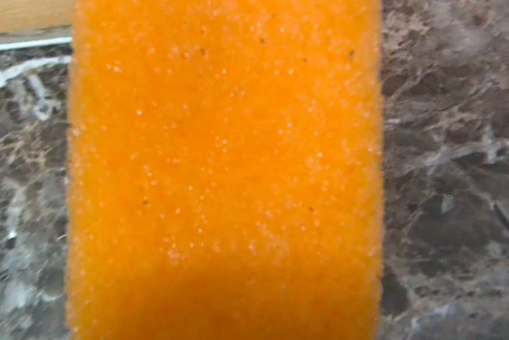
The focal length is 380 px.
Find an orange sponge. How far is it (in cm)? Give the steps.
Position in the image: (225, 126)
Edge pixels: (69, 162), (381, 168)
Span in pixels = √((381 − 69)² + (168 − 162)²) = 312 px
Real span ≈ 6.8 cm
Distance = focal length × real span / span in pixels = 380 × 6.8 / 312 = 8.3 cm
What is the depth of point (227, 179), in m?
0.080
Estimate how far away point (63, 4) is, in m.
0.150
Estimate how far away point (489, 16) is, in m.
0.149
